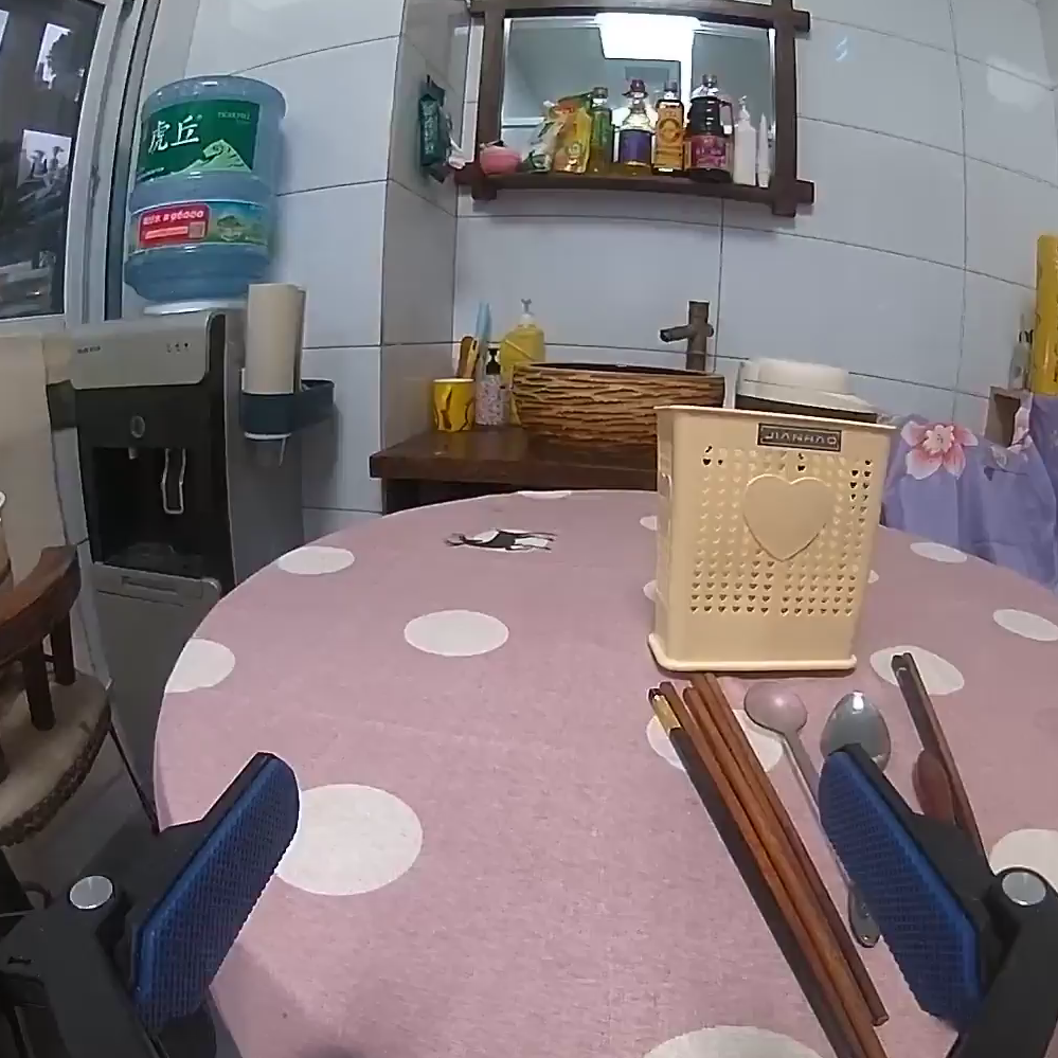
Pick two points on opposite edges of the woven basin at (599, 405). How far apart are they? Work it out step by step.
Actual size ≈ 12.8 cm
Opposite edges: (615, 445), (620, 366)
Size in the image = √((620 − 615)² + (445 − 366)²) = 79 px
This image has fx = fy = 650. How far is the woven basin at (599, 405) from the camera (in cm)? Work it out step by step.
Distance from the camera = focal length × actual size / size in the image = 650 × 12.8 / 79 = 105.3 cm
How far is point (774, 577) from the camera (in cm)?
37.1
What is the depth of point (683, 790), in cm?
28.7
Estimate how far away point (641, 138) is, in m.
1.126
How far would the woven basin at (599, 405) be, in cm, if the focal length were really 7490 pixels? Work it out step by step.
Distance from the camera = focal length × actual size / size in the image = 7490 × 12.8 / 79 = 1213.6 cm
